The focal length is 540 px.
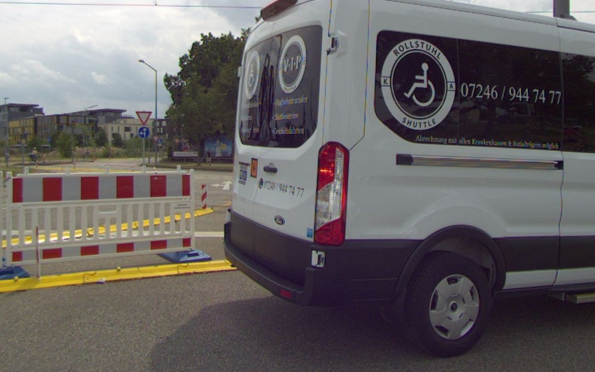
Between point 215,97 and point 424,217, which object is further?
point 215,97

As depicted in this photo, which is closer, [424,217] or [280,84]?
[280,84]

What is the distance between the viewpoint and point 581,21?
4.35m

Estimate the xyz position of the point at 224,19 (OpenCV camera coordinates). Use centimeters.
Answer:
(-64, -142, 466)

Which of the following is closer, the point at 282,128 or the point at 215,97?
the point at 282,128

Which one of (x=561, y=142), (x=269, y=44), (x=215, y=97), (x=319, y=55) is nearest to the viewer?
(x=319, y=55)

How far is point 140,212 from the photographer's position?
9.21 m

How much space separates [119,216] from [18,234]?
182 centimetres

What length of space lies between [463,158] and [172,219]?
20.8 ft

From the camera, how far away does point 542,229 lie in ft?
13.8

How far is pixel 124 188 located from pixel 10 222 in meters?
3.18

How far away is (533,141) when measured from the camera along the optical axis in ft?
13.3

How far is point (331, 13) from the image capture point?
3315mm

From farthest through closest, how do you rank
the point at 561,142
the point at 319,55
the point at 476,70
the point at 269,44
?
the point at 561,142 → the point at 476,70 → the point at 269,44 → the point at 319,55

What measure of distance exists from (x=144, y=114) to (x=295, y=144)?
25234 mm

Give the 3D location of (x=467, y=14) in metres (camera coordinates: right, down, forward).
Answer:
(1.19, -1.16, 3.78)

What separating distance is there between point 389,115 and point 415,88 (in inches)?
10.1

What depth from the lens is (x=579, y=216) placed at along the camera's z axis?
4393 mm

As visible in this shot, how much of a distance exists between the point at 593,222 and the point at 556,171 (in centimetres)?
61

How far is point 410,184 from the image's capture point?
3.63 meters

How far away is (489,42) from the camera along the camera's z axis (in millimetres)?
3886

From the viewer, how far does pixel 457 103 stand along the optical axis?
3747 millimetres

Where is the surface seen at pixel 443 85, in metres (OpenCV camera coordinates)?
(0.98, -0.65, 3.64)
